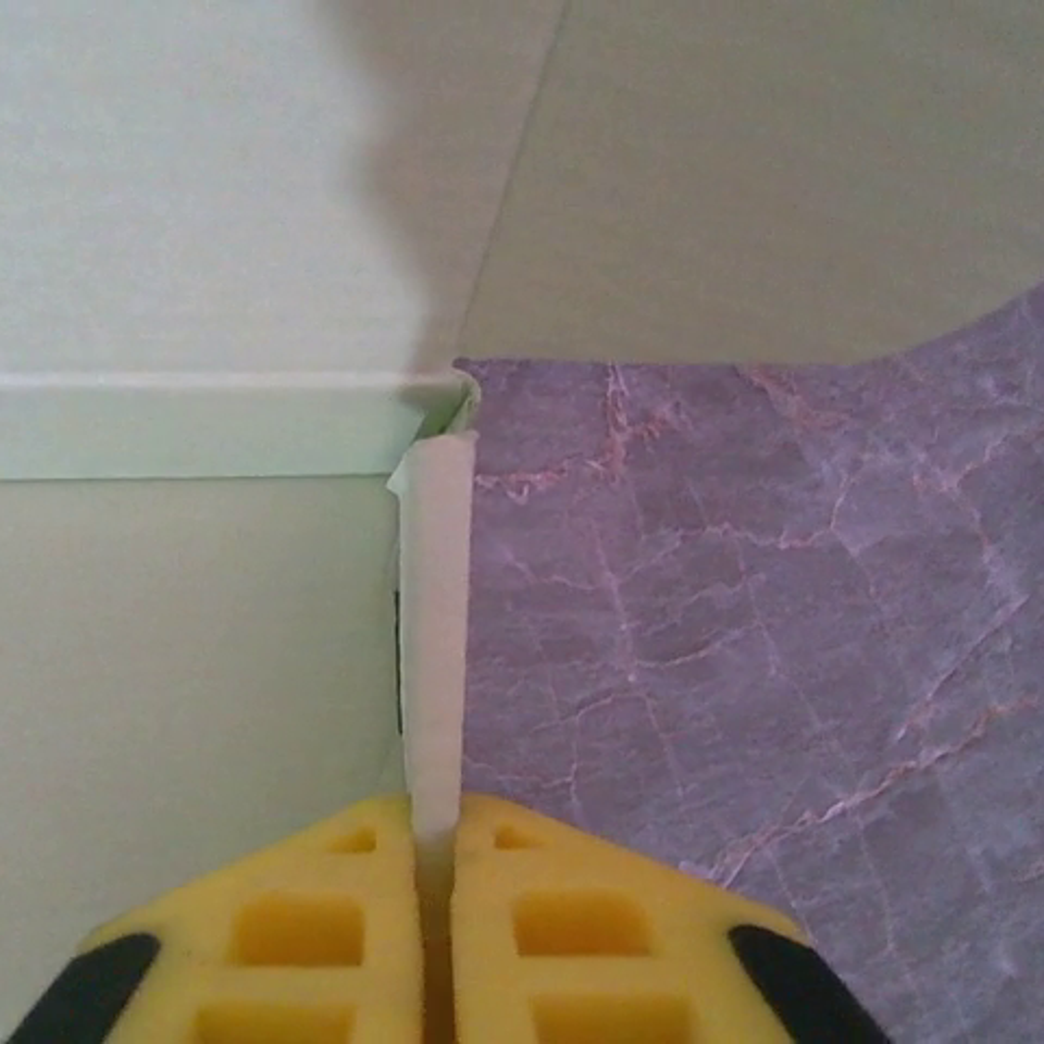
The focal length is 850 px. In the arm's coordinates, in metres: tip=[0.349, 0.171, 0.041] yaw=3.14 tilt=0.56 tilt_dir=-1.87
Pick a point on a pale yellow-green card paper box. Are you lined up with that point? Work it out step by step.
Pale yellow-green card paper box: pixel (57, 653)
Where the gripper would land: (411, 791)
Error right in the picture ≈ -0.045 m
Error up in the picture ≈ 0.019 m
Picture right, in the arm's axes = (cos(yaw), sin(yaw)) = (cos(3.14), sin(3.14)) = (-1.000, 0.002)
Picture up, in the arm's axes = (-sin(yaw), cos(yaw)) = (-0.002, -1.000)
Move = error right * picture right + error up * picture up = -0.045 * (-1.000, 0.002) + 0.019 * (-0.002, -1.000) = (0.045, -0.019) m
Target = tip + move = (0.349, 0.171) + (0.045, -0.019) = (0.394, 0.152) m
Length of the move = sqrt(0.045^2 + (-0.019)^2) = 0.049 m
Lined up (within 0.02 m)? 0.049 >= 0.02, so no
